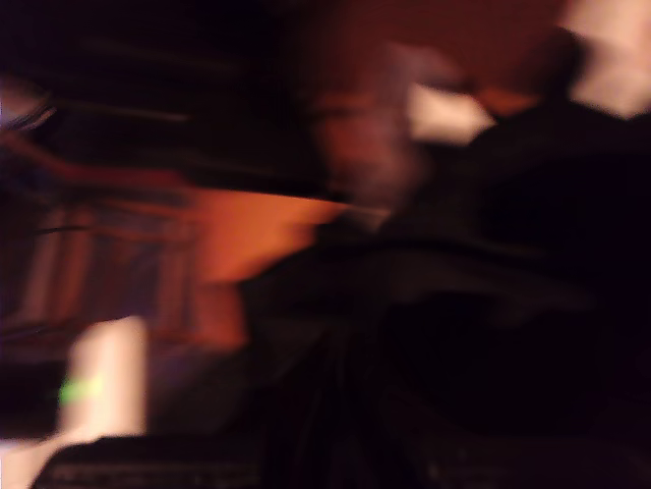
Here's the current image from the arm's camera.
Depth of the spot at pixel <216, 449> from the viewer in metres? 0.055m.
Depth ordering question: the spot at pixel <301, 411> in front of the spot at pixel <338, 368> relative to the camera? Yes.
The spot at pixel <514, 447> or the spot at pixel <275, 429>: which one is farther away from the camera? The spot at pixel <275, 429>.
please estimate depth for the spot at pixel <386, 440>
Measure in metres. 0.078m.
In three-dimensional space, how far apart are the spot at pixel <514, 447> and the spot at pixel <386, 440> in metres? 0.027m.
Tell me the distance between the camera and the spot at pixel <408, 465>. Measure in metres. 0.065m.
